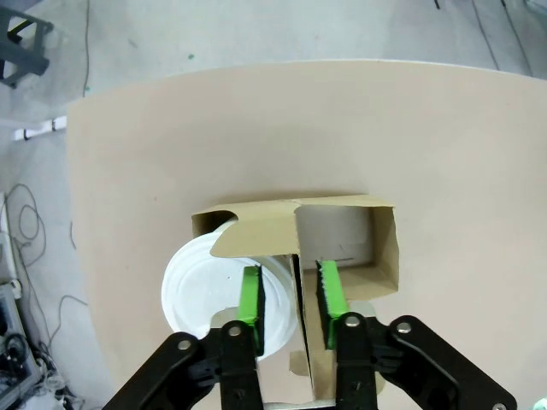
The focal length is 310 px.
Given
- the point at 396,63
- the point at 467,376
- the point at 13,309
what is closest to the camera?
the point at 467,376

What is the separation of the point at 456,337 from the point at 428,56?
4.041ft

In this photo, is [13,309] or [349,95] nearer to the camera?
[349,95]

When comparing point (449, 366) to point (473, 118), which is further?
point (473, 118)

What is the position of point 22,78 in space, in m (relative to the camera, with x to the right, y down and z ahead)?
(-1.460, -0.765, 1.252)

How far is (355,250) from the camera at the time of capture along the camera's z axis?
34.8cm

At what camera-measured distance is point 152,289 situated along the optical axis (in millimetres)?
368

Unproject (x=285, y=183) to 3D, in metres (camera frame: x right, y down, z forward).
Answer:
(0.014, -0.030, 0.350)

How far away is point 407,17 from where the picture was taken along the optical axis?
1126 millimetres

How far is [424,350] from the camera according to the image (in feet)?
0.29

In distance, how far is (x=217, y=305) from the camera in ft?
0.60

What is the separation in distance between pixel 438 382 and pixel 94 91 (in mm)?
1602

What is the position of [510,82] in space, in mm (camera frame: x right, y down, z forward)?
(340, -182, 323)

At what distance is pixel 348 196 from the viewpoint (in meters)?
0.35

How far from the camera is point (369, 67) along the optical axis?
0.33 metres

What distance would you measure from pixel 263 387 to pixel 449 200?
344 millimetres

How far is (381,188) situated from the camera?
34.6 centimetres

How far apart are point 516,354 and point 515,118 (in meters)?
0.37

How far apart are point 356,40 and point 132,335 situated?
4.291 ft

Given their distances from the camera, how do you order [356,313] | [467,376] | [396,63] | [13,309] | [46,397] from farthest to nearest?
[46,397]
[13,309]
[396,63]
[356,313]
[467,376]

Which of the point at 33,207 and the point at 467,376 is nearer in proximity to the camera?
the point at 467,376

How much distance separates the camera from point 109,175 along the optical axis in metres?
0.36

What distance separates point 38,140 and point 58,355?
120.9 centimetres
